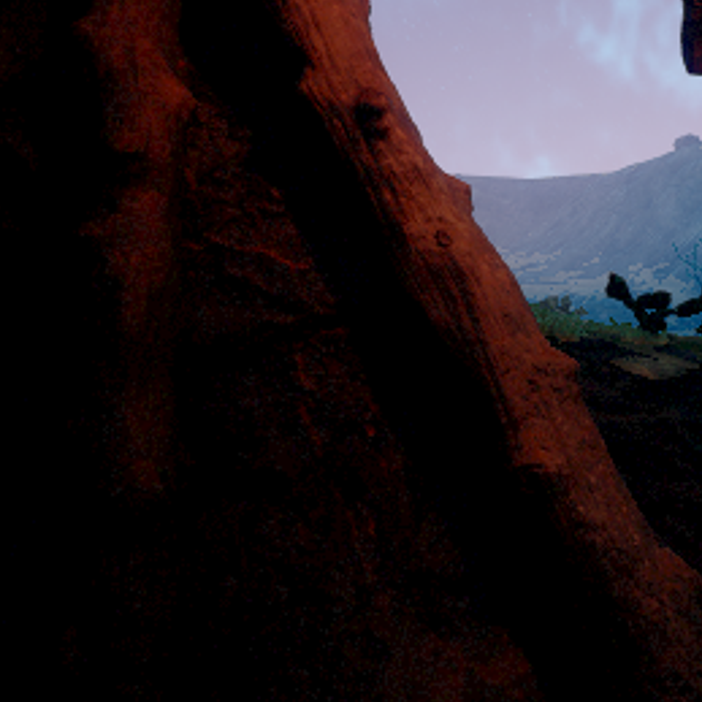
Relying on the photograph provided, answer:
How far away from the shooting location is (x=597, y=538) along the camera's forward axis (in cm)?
294

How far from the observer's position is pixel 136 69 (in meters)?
3.58

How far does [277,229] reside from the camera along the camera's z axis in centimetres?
365

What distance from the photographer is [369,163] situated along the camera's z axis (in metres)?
3.28

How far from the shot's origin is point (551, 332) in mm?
5710

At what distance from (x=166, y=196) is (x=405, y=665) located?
2015 mm

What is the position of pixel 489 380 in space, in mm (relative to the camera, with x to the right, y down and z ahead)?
(514, 104, 3101)

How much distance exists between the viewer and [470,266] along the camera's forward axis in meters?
3.18

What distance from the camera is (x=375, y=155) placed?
129 inches

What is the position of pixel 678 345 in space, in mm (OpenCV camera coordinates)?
(2467, -40, 6187)

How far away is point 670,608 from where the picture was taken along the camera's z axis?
290 cm

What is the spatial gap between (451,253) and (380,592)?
129 centimetres

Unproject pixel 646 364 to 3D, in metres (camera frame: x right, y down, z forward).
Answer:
(1.96, 0.09, 5.49)

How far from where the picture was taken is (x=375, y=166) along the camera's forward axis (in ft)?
10.7
